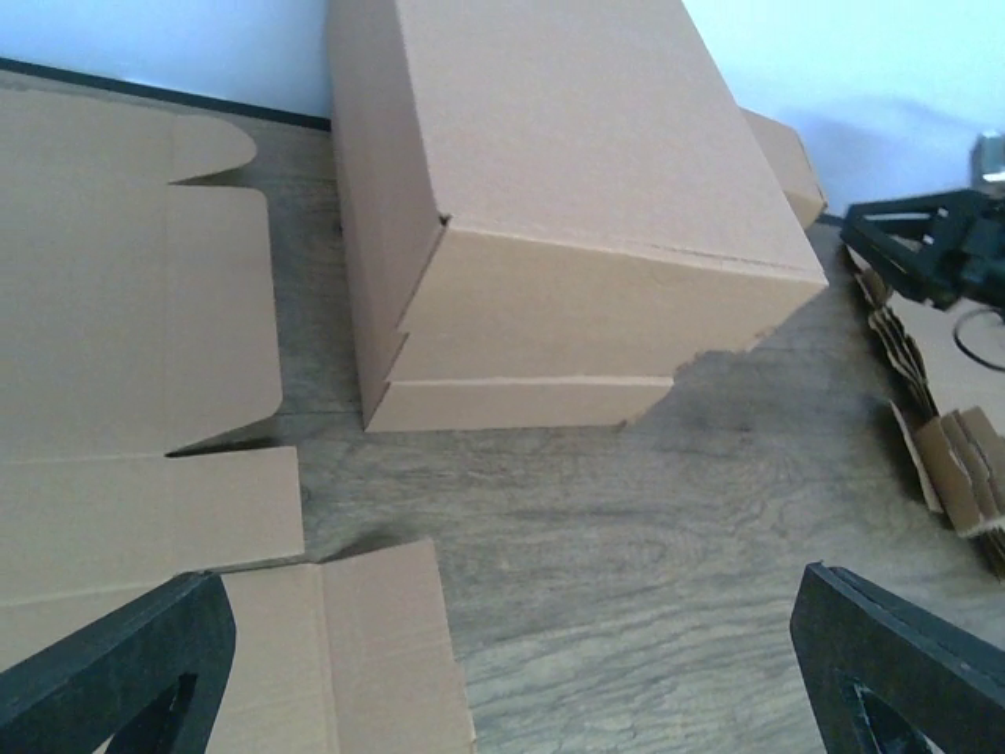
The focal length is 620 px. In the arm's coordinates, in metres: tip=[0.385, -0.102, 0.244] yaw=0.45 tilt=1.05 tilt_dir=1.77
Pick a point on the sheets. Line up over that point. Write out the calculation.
Sheets: at (126, 346)
Going straight down, the gripper lands at: (311, 713)
Offset right in the picture: about -0.120 m
Offset up in the picture: about 0.163 m
Picture right, in the arm's axes = (cos(yaw), sin(yaw)) = (cos(0.45), sin(0.45)) = (0.900, 0.435)
Picture up, in the arm's axes = (-sin(yaw), cos(yaw)) = (-0.435, 0.900)
Move = offset right * picture right + offset up * picture up = -0.120 * (0.900, 0.435) + 0.163 * (-0.435, 0.900) = (-0.179, 0.095) m
New position = tip + move = (0.385, -0.102) + (-0.179, 0.095) = (0.206, -0.007) m
Distance to move = sqrt((-0.179)^2 + 0.095^2) = 0.203 m
Lined up already (within 0.02 m)? 0.203 >= 0.02, so no
